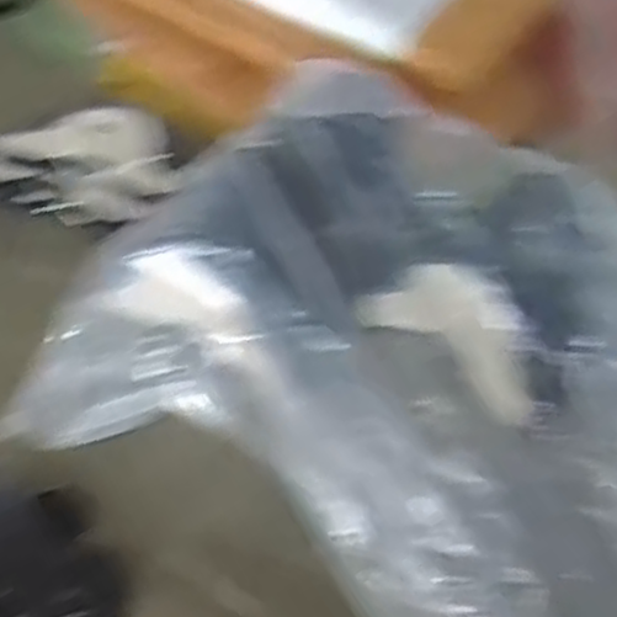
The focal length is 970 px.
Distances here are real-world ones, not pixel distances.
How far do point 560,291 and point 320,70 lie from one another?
0.252 m

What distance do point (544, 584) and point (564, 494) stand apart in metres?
0.052

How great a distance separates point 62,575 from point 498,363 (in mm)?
275

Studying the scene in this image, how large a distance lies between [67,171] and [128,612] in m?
0.329

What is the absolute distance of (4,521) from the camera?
49.5 centimetres

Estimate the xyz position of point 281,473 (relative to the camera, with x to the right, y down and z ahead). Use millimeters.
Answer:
(-14, 86, 500)

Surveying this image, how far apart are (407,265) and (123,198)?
226mm

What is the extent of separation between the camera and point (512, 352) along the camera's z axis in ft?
1.866

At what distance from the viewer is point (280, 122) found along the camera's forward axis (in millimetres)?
638

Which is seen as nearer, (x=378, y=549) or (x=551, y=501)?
(x=378, y=549)

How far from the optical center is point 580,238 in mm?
565

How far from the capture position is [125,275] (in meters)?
0.578

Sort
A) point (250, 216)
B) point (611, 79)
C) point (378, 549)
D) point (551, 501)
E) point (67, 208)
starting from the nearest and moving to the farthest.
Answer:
1. point (378, 549)
2. point (551, 501)
3. point (250, 216)
4. point (67, 208)
5. point (611, 79)

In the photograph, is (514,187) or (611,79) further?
(611,79)

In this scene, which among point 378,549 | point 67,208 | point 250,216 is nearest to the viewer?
point 378,549

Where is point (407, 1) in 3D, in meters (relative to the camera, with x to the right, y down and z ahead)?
(0.079, -0.250, 0.817)

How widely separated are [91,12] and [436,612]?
0.640 m

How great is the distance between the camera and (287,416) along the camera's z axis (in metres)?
0.506

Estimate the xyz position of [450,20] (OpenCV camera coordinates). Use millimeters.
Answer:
(124, -255, 891)

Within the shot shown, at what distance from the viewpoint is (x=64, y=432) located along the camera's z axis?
0.564 meters

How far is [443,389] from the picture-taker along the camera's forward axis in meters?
0.543

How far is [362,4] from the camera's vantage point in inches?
32.66
